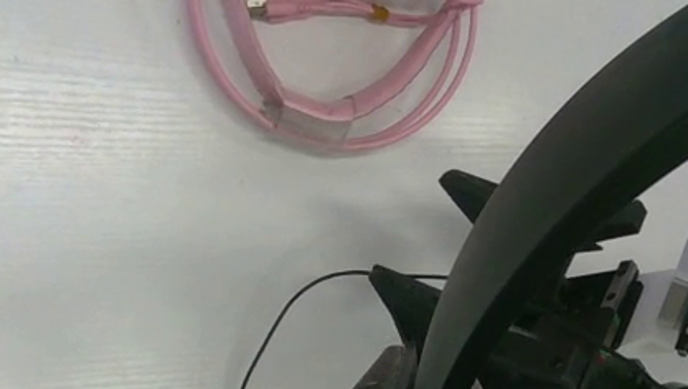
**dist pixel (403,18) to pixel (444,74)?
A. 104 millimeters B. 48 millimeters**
B

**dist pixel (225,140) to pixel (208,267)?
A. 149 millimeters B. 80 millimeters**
B

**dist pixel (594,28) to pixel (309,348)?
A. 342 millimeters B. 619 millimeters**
A

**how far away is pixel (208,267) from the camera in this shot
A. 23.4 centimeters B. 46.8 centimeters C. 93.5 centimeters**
B

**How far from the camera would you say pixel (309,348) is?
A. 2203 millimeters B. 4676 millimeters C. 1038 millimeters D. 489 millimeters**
D

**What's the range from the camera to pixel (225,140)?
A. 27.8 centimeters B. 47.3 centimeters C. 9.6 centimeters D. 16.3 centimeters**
B

